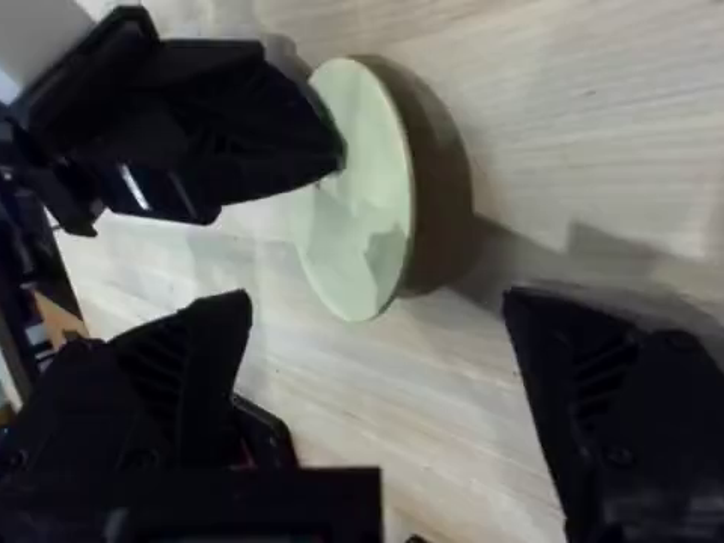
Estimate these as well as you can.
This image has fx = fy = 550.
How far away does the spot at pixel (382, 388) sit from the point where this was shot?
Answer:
308mm.
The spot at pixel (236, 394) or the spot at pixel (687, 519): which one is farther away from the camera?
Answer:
The spot at pixel (236, 394).
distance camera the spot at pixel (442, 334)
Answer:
255mm.
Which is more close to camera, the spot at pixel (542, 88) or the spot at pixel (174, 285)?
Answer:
The spot at pixel (542, 88).
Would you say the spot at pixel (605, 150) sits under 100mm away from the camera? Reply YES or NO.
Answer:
NO.
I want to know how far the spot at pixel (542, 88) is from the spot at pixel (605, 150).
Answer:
29mm.
